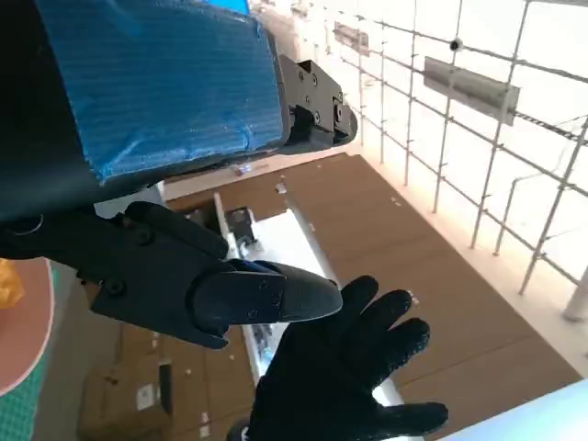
Estimate the extra distance from the camera to pixel <226, 357> compared with the bowl seen at <16, 330>. Round it.
=> 1.9 meters.
Which is the more distant of pixel <360, 225> and pixel <130, 390>?
=> Pixel <360, 225>.
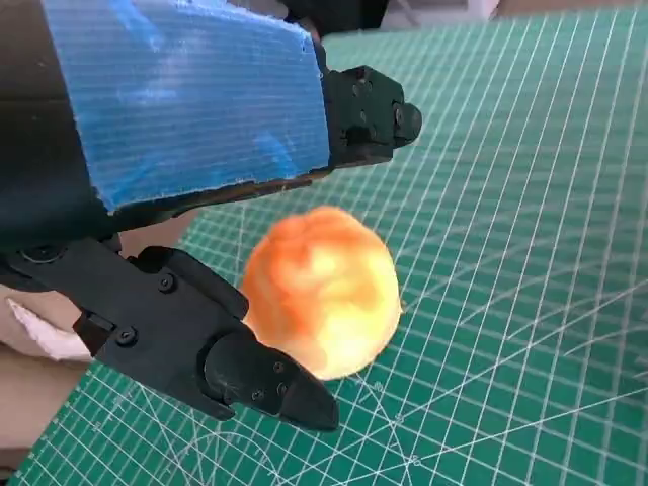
Which is the more distant of pixel <619, 44> and pixel <188, 447>?
=> Pixel <619, 44>.
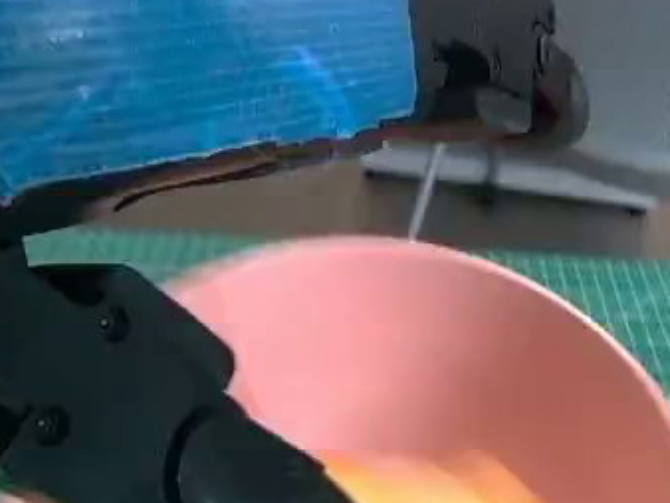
Which is the more distant of pixel <345, 301> and pixel <563, 232>?
=> Pixel <563, 232>.
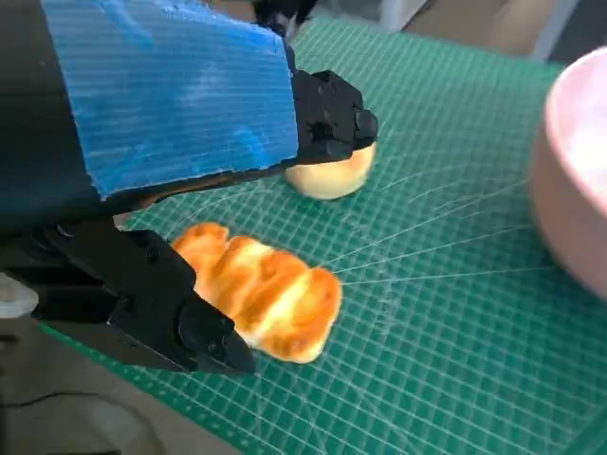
Which is the more distant of the long bread seen at <260, 289> and pixel <201, 201>?
=> Pixel <201, 201>.
